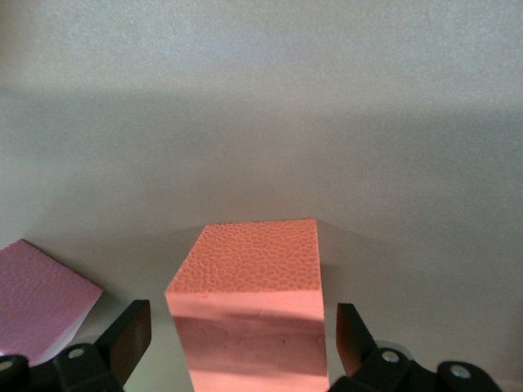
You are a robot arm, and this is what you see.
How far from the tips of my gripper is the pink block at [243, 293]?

0.058 m from the fingertips.

